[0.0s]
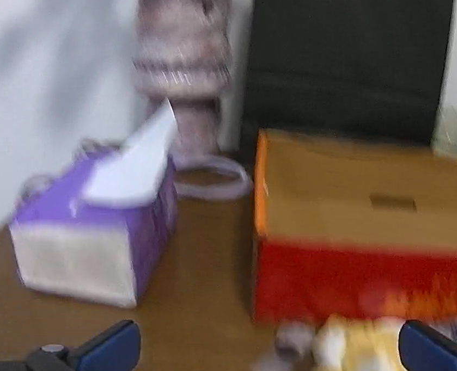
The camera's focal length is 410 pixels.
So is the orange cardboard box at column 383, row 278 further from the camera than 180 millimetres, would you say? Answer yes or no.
yes

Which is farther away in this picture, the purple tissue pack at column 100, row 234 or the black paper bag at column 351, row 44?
the black paper bag

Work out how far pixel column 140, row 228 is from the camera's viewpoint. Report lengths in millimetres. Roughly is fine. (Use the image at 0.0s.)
286 millimetres

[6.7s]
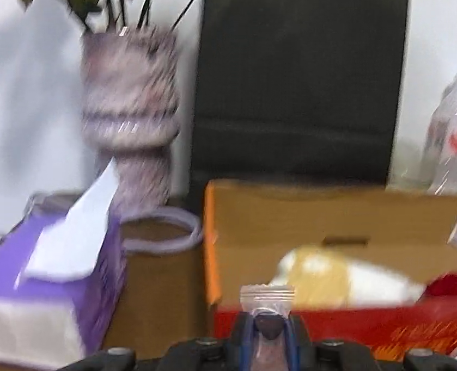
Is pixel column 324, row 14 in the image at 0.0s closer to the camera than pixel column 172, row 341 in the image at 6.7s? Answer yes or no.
no

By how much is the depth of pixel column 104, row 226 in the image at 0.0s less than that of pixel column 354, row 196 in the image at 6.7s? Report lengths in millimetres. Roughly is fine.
196 millimetres

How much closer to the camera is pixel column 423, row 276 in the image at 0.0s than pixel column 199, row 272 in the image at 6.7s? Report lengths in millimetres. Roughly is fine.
160 millimetres

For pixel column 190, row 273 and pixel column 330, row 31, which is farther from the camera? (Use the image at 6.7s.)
pixel column 330, row 31

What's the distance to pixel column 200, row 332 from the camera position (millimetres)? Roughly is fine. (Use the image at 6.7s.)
317 millimetres

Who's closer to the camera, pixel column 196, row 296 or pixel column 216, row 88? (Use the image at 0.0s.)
pixel column 196, row 296

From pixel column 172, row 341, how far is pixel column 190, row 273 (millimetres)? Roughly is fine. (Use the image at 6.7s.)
106 millimetres

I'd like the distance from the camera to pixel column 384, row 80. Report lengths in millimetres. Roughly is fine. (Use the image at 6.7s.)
470 millimetres

